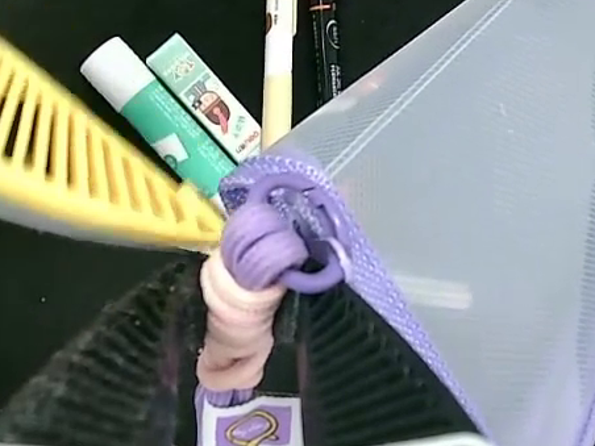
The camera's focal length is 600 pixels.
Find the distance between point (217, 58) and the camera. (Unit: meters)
0.236 m
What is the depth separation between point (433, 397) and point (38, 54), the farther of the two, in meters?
0.128 m
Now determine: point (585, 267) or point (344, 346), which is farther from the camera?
point (585, 267)
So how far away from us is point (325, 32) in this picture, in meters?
0.238 m
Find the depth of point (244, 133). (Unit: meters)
0.233 m
